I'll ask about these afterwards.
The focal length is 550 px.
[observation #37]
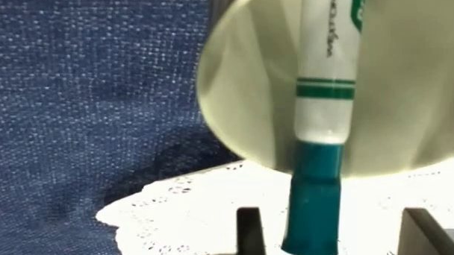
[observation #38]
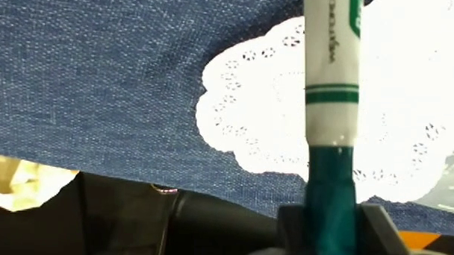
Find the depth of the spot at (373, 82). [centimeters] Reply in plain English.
About 48 centimeters.
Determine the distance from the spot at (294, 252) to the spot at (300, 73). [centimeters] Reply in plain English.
I'd say 35 centimeters.
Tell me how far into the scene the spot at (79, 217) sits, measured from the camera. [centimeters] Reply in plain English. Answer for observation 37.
The spot at (79, 217) sits about 38 centimeters away.
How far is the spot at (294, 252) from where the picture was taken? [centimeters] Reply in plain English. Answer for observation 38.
It's roughly 13 centimeters from the lens.
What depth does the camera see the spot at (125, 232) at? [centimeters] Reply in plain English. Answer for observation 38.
215 centimeters from the camera.
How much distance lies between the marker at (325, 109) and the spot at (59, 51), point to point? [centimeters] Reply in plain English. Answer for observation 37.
Around 15 centimeters.
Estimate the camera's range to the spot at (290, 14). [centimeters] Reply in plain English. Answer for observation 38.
The depth is 43 centimeters.
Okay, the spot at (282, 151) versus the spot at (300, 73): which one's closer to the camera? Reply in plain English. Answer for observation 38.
The spot at (300, 73) is closer to the camera.
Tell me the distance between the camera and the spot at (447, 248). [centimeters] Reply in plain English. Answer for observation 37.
Maybe 14 centimeters.
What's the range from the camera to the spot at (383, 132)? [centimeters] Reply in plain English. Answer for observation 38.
51 centimeters.
